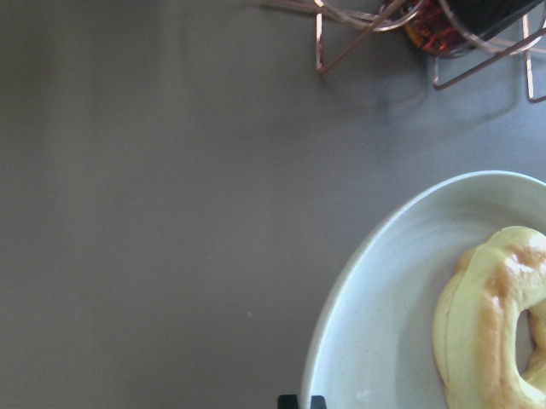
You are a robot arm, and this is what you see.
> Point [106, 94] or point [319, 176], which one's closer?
Point [106, 94].
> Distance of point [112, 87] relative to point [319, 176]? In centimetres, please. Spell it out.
Fourteen centimetres.
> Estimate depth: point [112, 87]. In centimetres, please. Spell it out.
Twenty-four centimetres.
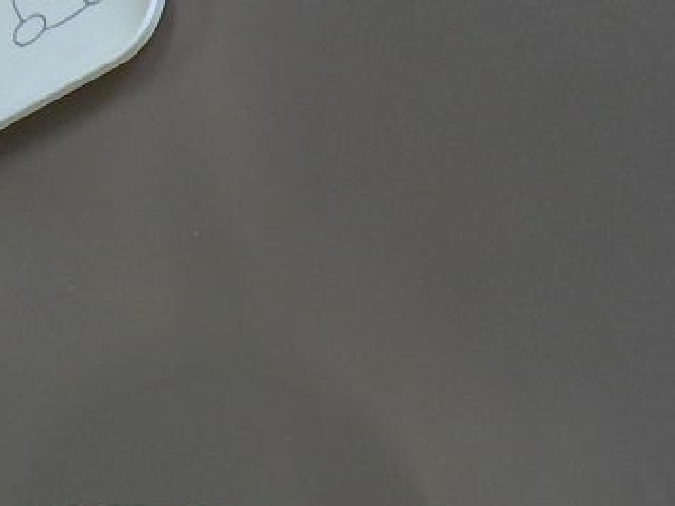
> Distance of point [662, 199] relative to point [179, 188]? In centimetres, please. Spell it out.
Nineteen centimetres.
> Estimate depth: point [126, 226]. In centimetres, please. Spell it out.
Thirty-eight centimetres.
